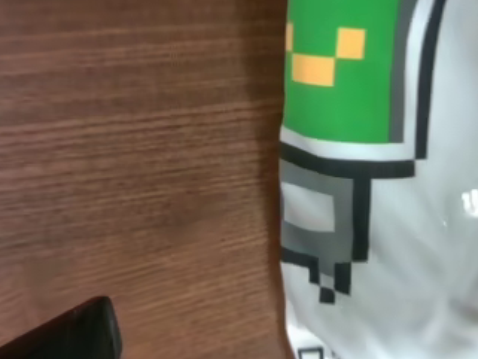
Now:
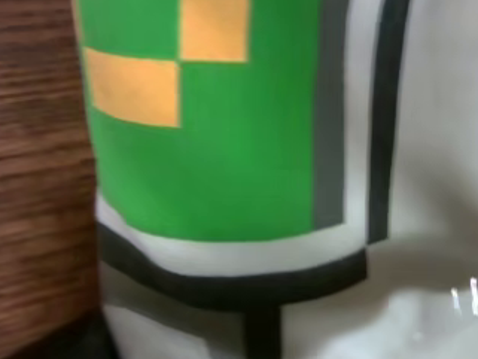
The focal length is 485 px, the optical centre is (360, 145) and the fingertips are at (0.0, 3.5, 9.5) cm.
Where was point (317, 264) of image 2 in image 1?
[389, 160]
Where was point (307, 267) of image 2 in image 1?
[384, 160]
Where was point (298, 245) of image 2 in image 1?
[380, 148]
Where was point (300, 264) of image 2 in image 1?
[380, 158]
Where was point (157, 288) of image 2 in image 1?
[308, 167]
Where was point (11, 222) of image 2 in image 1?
[238, 142]
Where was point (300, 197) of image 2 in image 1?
[382, 125]
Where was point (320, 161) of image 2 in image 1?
[392, 109]
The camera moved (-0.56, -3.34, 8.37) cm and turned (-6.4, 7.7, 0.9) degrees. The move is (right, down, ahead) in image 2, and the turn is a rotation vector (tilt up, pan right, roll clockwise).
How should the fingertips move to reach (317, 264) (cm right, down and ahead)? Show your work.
Match in image 1: (389, 160)
Lens distortion: small
Corrected for the turn = (389, 160) rotated by (6.4, -7.7, -0.9) degrees = (323, 106)
Shift in y = 106 - 264 = -158 px
Pixels from centre = 106 - 145 = -39 px
Depth = (focal length * move down - pixels from centre * move ahead) / shift = (485 * (-3.34) - (-39) * 8.37) / (-158) = (-1619.9 - (-326.43)) / (-158) = -1293.47 / (-158) = 8.2 cm
Right of the camera = (x - centre x) * depth / focal length = (317 - 360) * 8.2 / 485 = -0.7 cm
Down from the camera = (y - centre y) * depth / focal length = (264 - 145) * 8.2 / 485 = 2.0 cm
Offset = (right, down, depth) - fingertips = (-0.7, 2.0, 8.2) - (0.0, 3.5, 9.5) = (-0.7, -1.5, -1.3) cm
Is that point where the fingertips would close? no
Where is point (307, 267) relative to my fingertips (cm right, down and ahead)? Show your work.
Match in image 1: (384, 160)
Lens distortion: small
Corrected for the turn = (384, 160) rotated by (6.4, -7.7, -0.9) degrees = (318, 106)
Shift in y = 106 - 267 = -161 px
Pixels from centre = 106 - 145 = -39 px
Depth = (focal length * move down - pixels from centre * move ahead) / shift = (485 * (-3.34) - (-39) * 8.37) / (-161) = (-1619.9 - (-326.43)) / (-161) = -1293.47 / (-161) = 8.0 cm
Right of the camera = (x - centre x) * depth / focal length = (307 - 360) * 8.0 / 485 = -0.9 cm
Down from the camera = (y - centre y) * depth / focal length = (267 - 145) * 8.0 / 485 = 2.0 cm
Offset = (right, down, depth) - fingertips = (-0.9, 2.0, 8.0) - (0.0, 3.5, 9.5) = (-0.9, -1.5, -1.5) cm
Is that point where the fingertips would close? no
